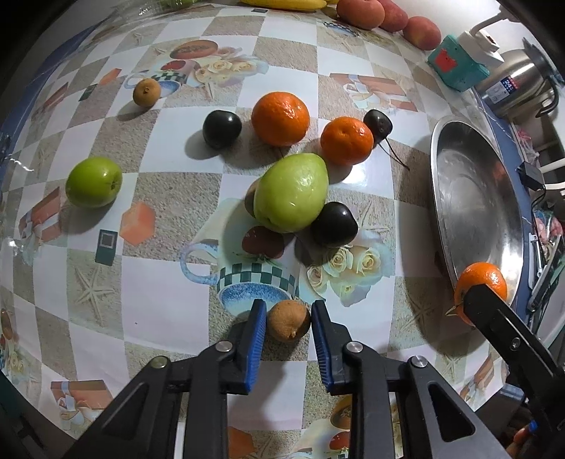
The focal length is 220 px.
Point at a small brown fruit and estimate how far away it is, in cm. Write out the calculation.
Location: (288, 320)
Endpoints: (288, 299), (288, 343)
Span in the image = 343 - 299 = 44 px
Actual span ~ 2.5 cm
Depth = focal length * actual span / span in the image = 220 * 2.5 / 44 = 12.5 cm
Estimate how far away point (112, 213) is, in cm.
11.8
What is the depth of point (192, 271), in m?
0.126
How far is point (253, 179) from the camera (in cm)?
13.8
